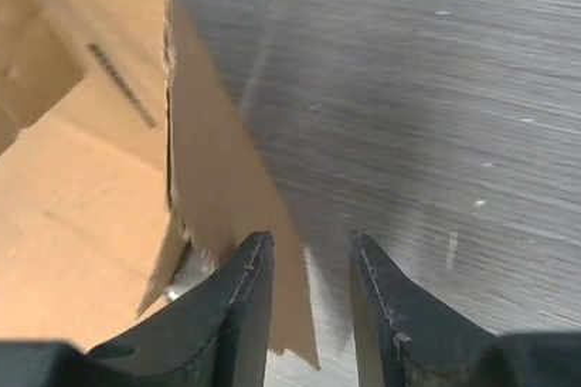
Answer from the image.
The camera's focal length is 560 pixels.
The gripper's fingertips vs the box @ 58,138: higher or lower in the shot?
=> lower
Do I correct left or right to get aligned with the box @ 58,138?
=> left
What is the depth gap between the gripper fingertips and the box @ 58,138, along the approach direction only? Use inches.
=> 6.0 inches
